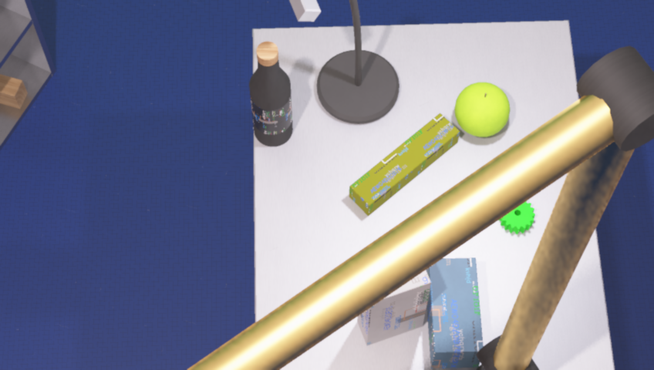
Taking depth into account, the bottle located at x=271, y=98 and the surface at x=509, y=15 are 1.23 m apart.
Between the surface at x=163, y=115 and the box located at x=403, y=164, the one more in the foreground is the box located at x=403, y=164.
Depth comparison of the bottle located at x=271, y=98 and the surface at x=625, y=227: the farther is the surface at x=625, y=227.
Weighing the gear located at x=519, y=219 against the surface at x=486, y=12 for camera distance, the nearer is the gear located at x=519, y=219.
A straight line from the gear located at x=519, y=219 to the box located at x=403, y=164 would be 0.19 m long.
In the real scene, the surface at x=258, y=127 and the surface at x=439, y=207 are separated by 0.89 m, point to point.
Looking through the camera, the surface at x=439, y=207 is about 1.11 m away.
